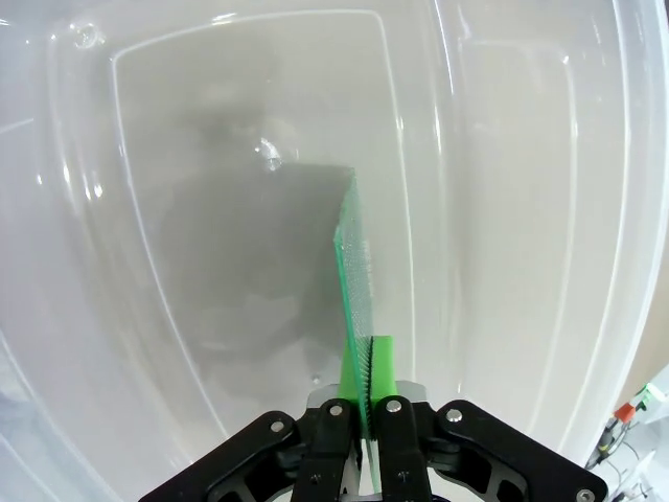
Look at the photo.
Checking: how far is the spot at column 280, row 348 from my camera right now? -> 18.1 cm
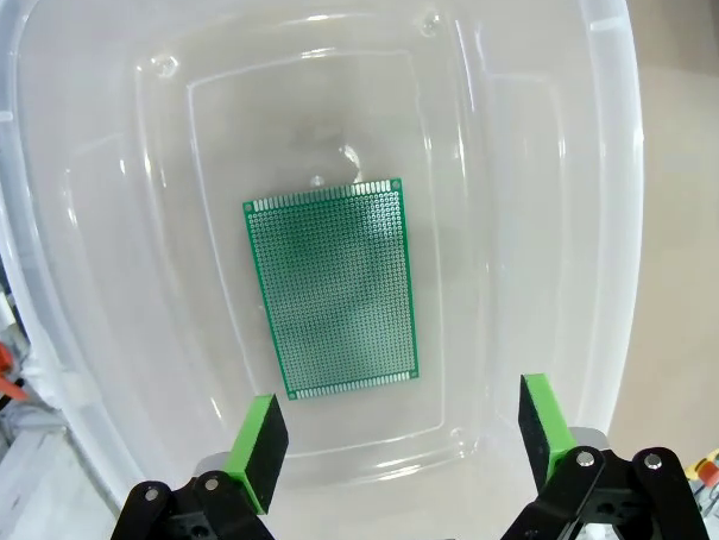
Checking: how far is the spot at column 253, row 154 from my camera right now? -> 20.3 cm
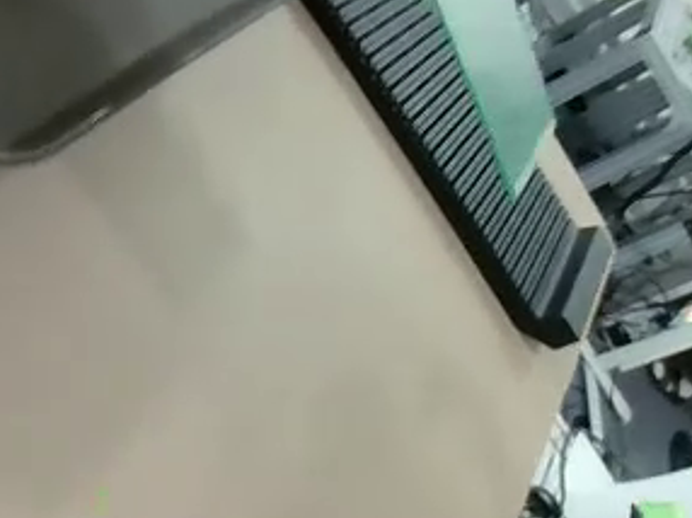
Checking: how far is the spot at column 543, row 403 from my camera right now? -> 76.4 cm
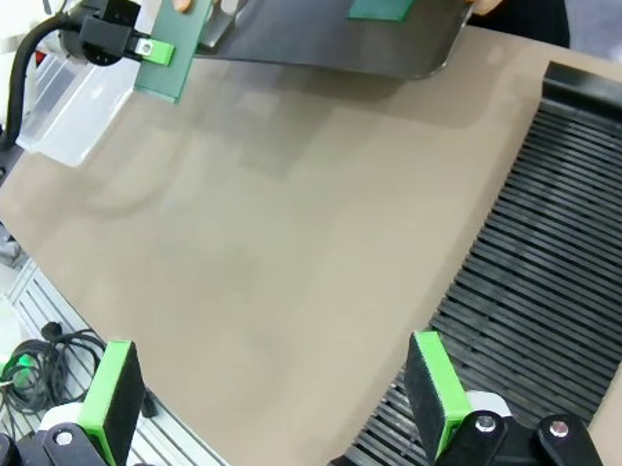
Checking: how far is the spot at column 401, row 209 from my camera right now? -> 53.6 cm
